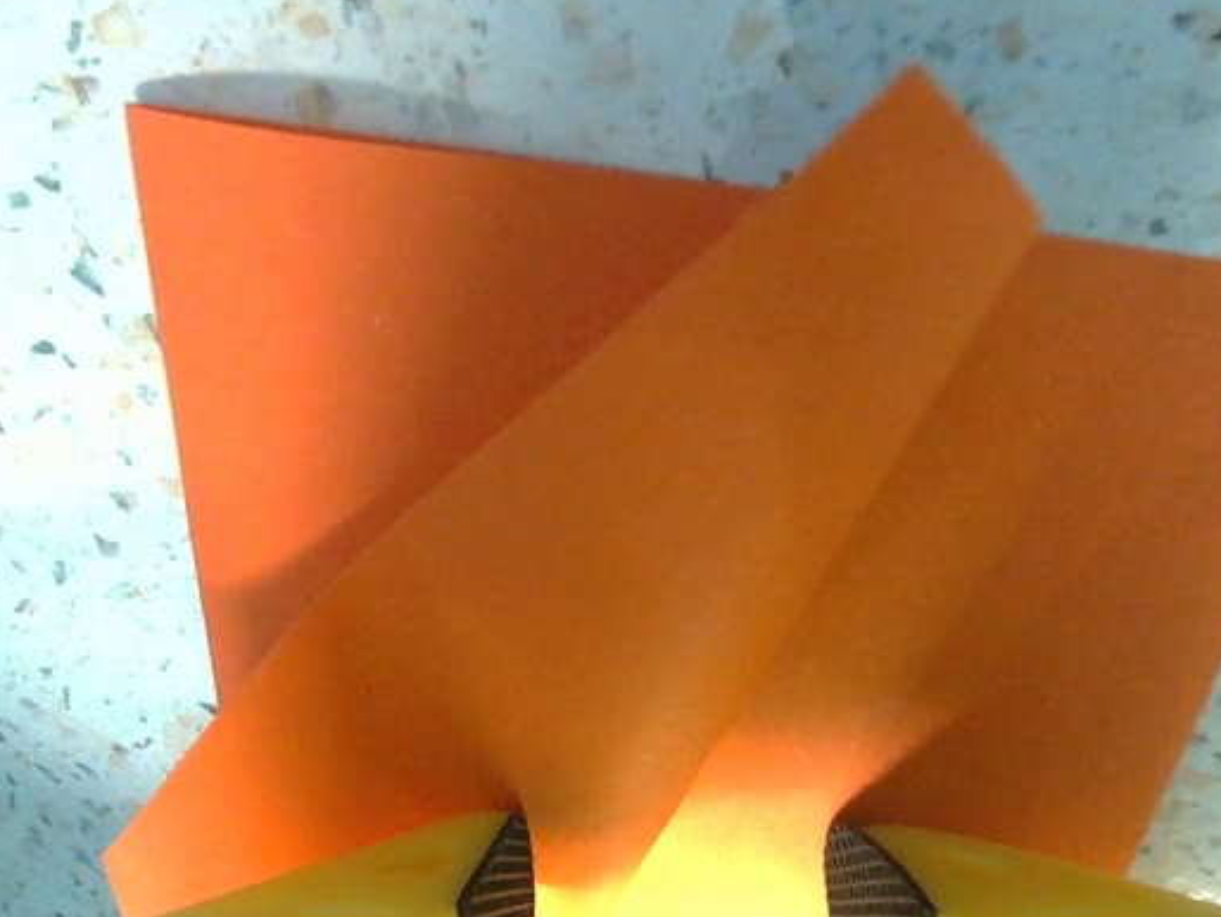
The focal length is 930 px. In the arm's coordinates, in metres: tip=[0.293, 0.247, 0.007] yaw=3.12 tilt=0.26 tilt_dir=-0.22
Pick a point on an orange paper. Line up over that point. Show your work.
Orange paper: at (908, 502)
Spot straight below the gripper: (699, 852)
Error right in the picture: about 0.017 m
Error up in the picture: about 0.040 m
Picture right, in the arm's axes = (cos(yaw), sin(yaw)) = (cos(3.12), sin(3.12)) = (-1.000, 0.022)
Picture up, in the arm's axes = (-sin(yaw), cos(yaw)) = (-0.022, -1.000)
Move = error right * picture right + error up * picture up = 0.017 * (-1.000, 0.022) + 0.040 * (-0.022, -1.000) = (-0.018, -0.040) m
New position = tip + move = (0.293, 0.247) + (-0.018, -0.040) = (0.275, 0.207) m
Length of the move = sqrt((-0.018)^2 + (-0.040)^2) = 0.044 m
Lined up to begin with (within 0.02 m)? 0.044 >= 0.02, so no
